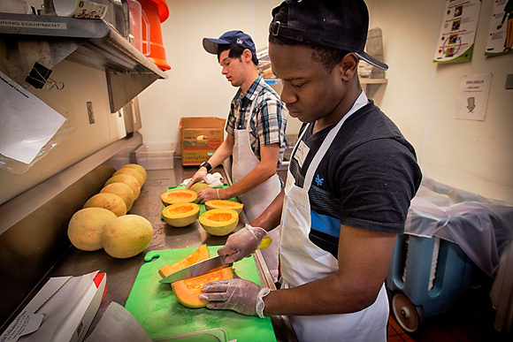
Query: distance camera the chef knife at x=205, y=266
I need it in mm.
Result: 940
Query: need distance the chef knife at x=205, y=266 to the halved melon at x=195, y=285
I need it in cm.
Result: 6
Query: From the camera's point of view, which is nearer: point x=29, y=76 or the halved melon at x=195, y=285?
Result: point x=29, y=76
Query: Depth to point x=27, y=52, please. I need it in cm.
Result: 68
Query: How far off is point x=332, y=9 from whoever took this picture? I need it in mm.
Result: 703
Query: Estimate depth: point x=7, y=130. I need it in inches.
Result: 26
